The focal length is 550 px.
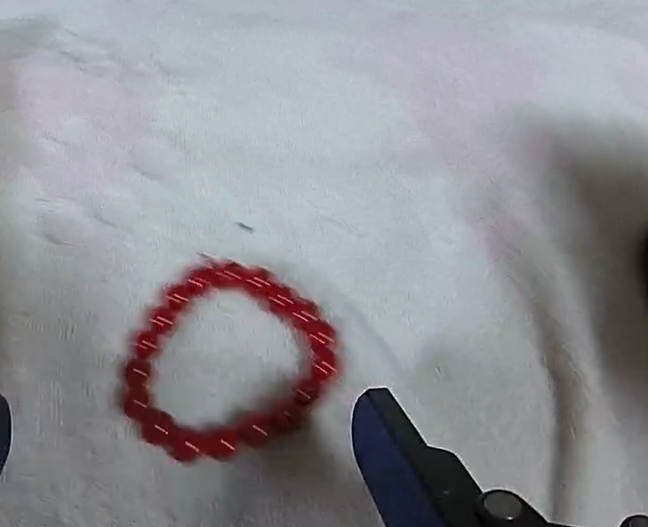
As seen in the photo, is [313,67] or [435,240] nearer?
[435,240]

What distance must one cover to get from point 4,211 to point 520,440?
0.188 m

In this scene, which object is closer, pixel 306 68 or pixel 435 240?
pixel 435 240

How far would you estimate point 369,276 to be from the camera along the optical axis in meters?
0.176

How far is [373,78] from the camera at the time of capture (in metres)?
0.222

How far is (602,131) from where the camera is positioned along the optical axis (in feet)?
0.732

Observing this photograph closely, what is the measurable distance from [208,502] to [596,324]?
137mm

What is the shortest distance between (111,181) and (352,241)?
88 mm

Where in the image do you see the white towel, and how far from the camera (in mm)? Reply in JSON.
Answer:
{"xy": [268, 43], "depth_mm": 228}

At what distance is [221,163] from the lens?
7.62 inches

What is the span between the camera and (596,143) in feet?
0.718

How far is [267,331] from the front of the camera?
161mm

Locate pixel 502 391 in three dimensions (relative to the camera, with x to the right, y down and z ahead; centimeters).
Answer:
(5.6, 3.8, 15.8)

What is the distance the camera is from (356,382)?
0.510 ft

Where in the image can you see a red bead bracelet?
[143, 372]

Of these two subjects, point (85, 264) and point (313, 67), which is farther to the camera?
point (313, 67)

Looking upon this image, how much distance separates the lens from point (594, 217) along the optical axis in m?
0.197

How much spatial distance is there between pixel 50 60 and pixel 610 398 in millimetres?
260

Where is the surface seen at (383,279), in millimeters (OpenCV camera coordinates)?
(19, 5, 176)
